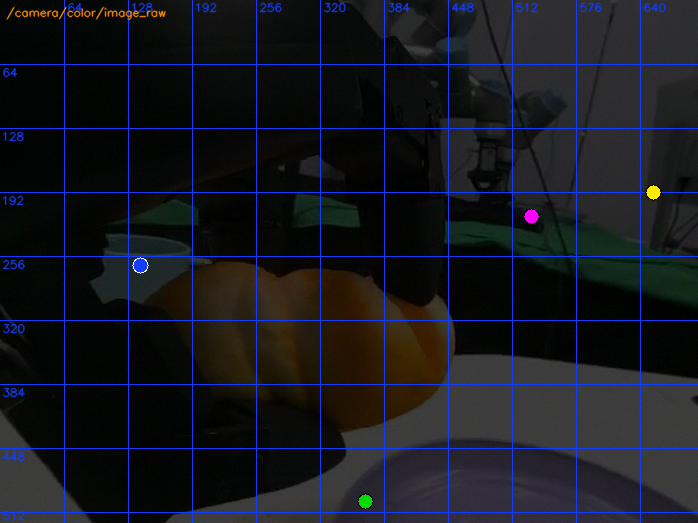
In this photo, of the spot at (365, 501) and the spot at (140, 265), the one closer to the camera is the spot at (365, 501).
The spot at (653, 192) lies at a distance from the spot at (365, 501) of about 154.0 centimetres.
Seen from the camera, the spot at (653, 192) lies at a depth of 143.0 centimetres.
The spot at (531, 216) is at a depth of 118.0 centimetres.
